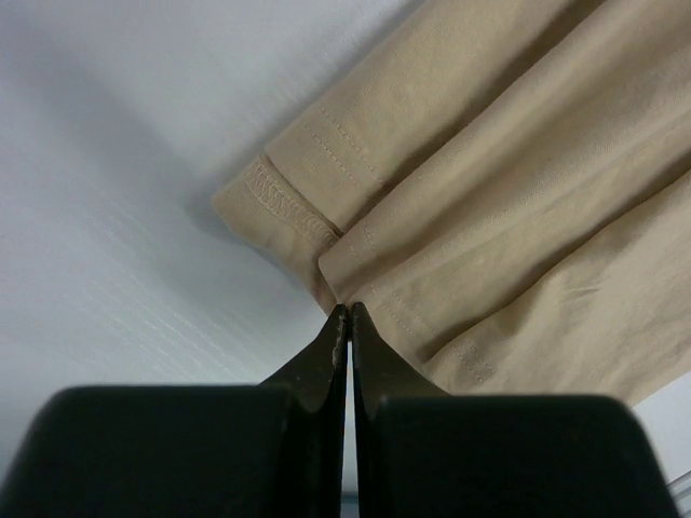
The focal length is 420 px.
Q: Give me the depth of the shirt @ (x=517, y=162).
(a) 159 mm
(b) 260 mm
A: (a)
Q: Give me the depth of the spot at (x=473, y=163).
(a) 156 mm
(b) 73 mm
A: (a)
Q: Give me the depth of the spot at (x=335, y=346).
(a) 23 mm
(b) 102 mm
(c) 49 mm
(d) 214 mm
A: (b)
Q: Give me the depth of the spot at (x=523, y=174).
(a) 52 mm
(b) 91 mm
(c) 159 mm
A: (c)
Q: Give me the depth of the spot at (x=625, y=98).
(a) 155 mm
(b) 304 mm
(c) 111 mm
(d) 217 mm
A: (a)
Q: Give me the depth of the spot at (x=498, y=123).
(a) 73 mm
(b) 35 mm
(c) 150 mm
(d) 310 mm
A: (c)
